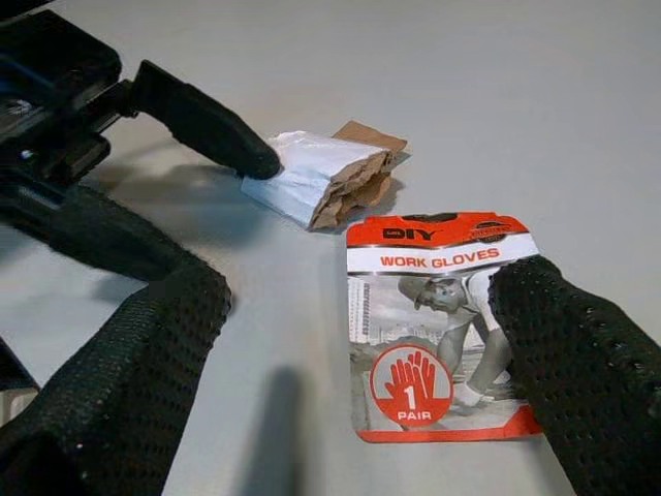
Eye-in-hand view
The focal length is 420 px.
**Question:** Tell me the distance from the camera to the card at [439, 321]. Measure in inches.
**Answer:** about 5.1 inches

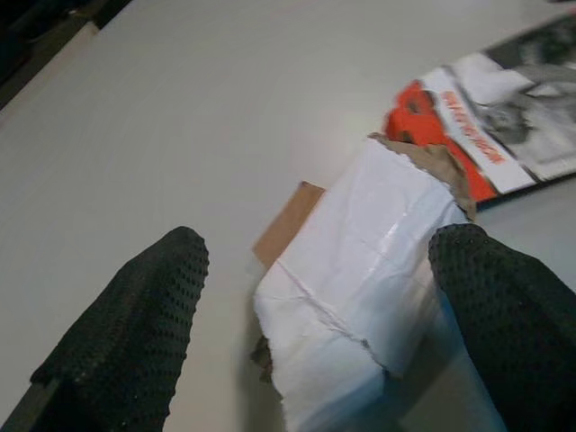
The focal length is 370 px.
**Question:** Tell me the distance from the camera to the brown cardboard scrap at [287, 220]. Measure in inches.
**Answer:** about 6.2 inches

